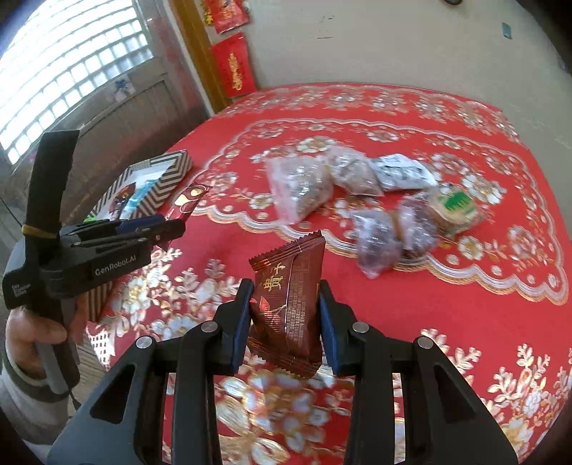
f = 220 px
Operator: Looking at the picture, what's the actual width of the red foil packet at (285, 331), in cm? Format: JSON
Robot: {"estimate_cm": 3.2}
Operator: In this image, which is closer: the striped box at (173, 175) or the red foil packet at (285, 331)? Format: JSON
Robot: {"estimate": "red foil packet"}
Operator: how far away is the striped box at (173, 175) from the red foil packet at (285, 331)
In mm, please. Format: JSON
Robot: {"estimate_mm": 336}
